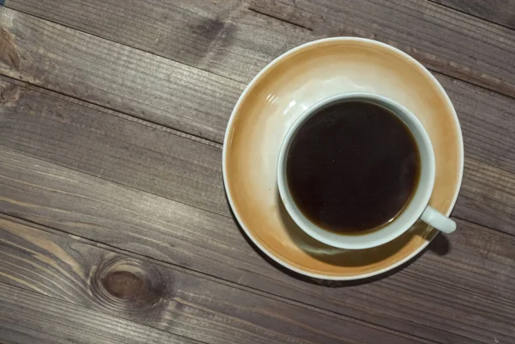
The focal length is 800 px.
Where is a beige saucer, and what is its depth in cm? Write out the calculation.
Pixel: (288, 104)
Edge pixels: (256, 243), (405, 54)
Apparent span = sqrt((405 - 256)**2 + (243 - 54)**2) = 241 px
Actual span ~ 14.8 cm
Distance from the camera = focal length * actual span / apparent span = 800 * 14.8 / 241 = 49.1 cm
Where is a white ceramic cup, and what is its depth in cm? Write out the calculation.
Pixel: (409, 209)
Edge pixels: (279, 152), (454, 223)
Apparent span = sqrt((454 - 279)**2 + (223 - 152)**2) = 189 px
Actual span ~ 10.9 cm
Distance from the camera = focal length * actual span / apparent span = 800 * 10.9 / 189 = 46.1 cm
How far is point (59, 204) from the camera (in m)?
0.559
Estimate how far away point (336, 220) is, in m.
0.486
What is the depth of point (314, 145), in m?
0.475
